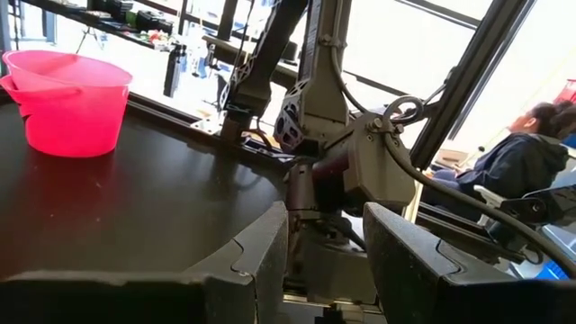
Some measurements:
pixel (562, 93) distance to camera = 2.016 meters.
which nearer the person at (531, 154) or pixel (404, 193) = Pixel (404, 193).
range to pixel (499, 155) = 1.655 meters.
pixel (256, 161) or pixel (353, 268) farther away = Pixel (256, 161).
camera range to pixel (409, 59) = 2.972 meters.
camera-to-pixel (545, 210) distance = 0.516 meters.
